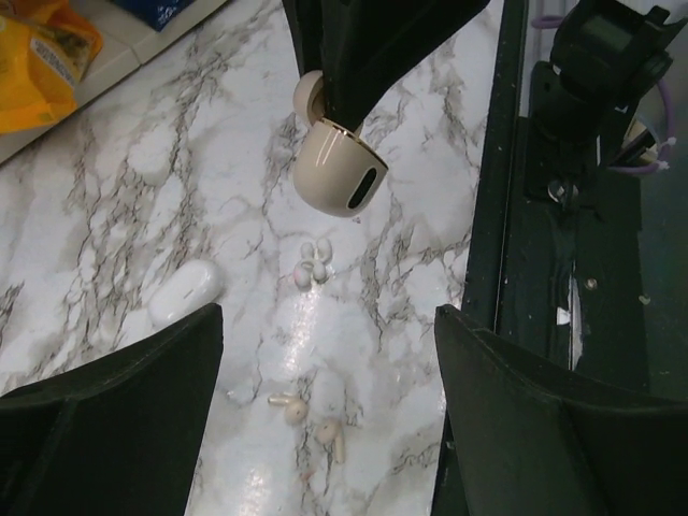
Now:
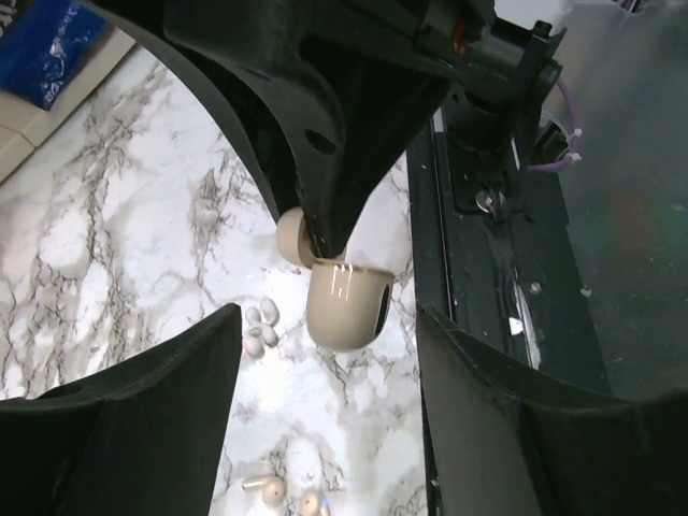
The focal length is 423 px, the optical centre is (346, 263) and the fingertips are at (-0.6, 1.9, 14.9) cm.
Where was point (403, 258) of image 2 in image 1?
[462, 229]
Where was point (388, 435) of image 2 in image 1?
[414, 389]
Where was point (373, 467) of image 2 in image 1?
[393, 413]
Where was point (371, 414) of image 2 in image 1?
[401, 365]
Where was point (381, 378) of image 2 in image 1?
[417, 335]
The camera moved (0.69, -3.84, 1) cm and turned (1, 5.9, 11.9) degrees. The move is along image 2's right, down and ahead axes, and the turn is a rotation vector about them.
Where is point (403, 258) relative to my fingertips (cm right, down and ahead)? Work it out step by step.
Same point in image 1: (462, 229)
Lens distortion: small
Without the rotation = (462, 229) rotated by (-1, -5.9, -11.9) degrees = (408, 219)
Disparity in y = 219 − 258 = -39 px
Pixels from centre = 219 − 263 = -44 px
Depth = (focal length × move down − pixels from centre × move ahead) ÷ disparity = (423 × (-3.84) − (-44) × 1) ÷ (-39) = (-1624.32 − (-44)) ÷ (-39) = -1580.32 ÷ (-39) = 40.5 cm
Right of the camera = (x − centre x) × depth ÷ focal length = (403 − 346) × 40.5 ÷ 423 = 5.5 cm
Down from the camera = (y − centre y) × depth ÷ focal length = (258 − 263) × 40.5 ÷ 423 = -0.5 cm
From the fingertips = (right, down, depth) − fingertips = (5.5, -0.5, 40.5) − (-0.6, 1.9, 14.9) = (6.1, -2.4, 25.6) cm
Between the fingers? no
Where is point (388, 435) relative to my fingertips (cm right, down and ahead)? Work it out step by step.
Same point in image 1: (414, 389)
Lens distortion: small
Without the rotation = (414, 389) rotated by (-1, -5.9, -11.9) degrees = (395, 383)
Disparity in y = 383 − 435 = -52 px
Pixels from centre = 383 − 263 = 120 px
Depth = (focal length × move down − pixels from centre × move ahead) ÷ disparity = (423 × (-3.84) − 120 × 1) ÷ (-52) = (-1624.32 − 120) ÷ (-52) = -1744.32 ÷ (-52) = 33.5 cm
Right of the camera ≈ 3.3 cm
Down from the camera ≈ 13.8 cm
From the fingertips = (right, down, depth) − fingertips = (3.3, 13.8, 33.5) − (-0.6, 1.9, 14.9) = (3.9, 11.9, 18.6) cm
Between the fingers? no
